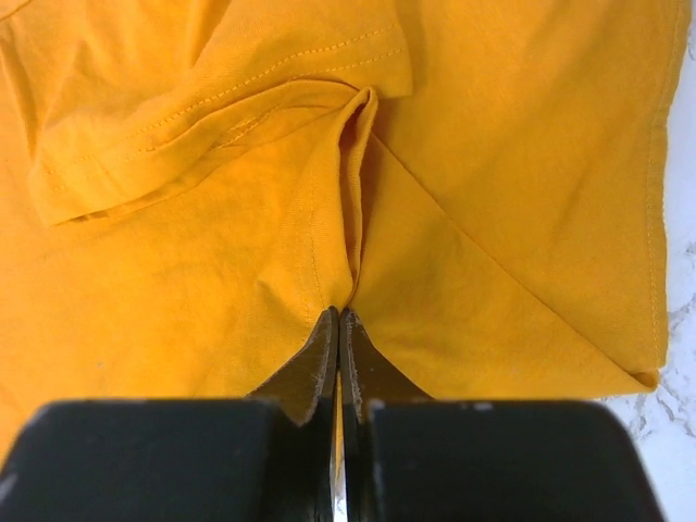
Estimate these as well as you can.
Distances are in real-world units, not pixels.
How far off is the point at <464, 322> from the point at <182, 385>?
Taking depth into account, the point at <182, 385> and the point at <464, 322> are 12.2 cm apart.

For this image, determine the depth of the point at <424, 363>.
The distance between the camera and the point at <424, 363> comes out to 15.5 cm.

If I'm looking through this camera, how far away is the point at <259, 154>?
The range from the camera to the point at <259, 154> is 16.3 cm.

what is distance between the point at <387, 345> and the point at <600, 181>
The distance of the point at <387, 345> from the point at <600, 181> is about 9.1 cm.

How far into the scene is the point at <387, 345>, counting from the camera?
The depth at the point at <387, 345> is 15.6 cm.

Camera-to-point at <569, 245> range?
The distance between the lens and the point at <569, 245> is 14.3 cm.

